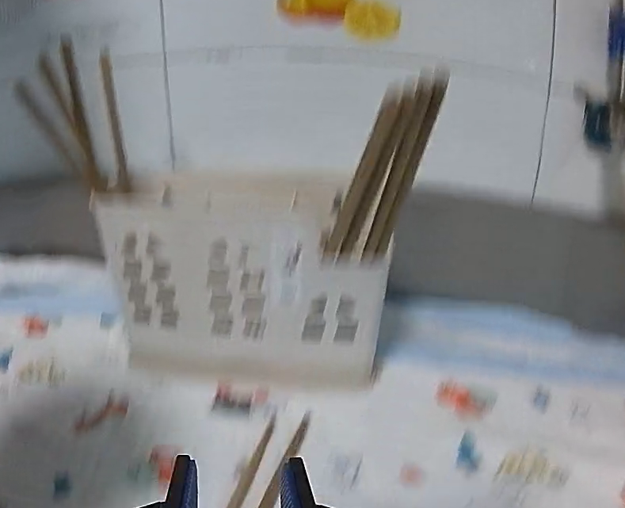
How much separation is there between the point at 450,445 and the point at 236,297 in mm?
176

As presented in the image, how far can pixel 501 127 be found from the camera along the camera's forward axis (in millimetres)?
396

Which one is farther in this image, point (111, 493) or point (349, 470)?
point (349, 470)

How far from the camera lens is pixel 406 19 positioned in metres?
0.366

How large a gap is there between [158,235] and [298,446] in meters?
0.162

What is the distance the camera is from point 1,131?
1.420 ft

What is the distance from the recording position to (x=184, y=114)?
1.377ft

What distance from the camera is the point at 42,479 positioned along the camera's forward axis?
252 mm

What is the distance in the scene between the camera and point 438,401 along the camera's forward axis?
34.4 centimetres

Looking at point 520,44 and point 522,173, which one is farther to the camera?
point 522,173

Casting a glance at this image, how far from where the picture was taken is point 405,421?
1.061 ft

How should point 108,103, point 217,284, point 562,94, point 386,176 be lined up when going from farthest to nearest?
1. point 108,103
2. point 562,94
3. point 217,284
4. point 386,176

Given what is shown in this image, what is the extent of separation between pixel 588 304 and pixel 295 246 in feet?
1.046

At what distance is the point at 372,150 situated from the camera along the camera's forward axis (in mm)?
224

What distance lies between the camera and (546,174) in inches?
16.02

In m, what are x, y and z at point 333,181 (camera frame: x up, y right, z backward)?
(0.050, 0.015, -0.338)

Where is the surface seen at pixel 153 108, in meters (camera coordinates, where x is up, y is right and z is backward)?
(0.138, -0.139, -0.418)

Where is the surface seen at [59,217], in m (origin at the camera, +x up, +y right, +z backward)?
(0.045, -0.250, -0.442)

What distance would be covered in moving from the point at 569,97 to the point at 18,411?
52.1 centimetres

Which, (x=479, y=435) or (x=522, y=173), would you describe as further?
(x=522, y=173)

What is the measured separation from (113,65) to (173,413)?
31.3 centimetres

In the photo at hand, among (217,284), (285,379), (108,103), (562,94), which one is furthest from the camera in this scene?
(108,103)

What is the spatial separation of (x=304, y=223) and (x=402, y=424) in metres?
0.155
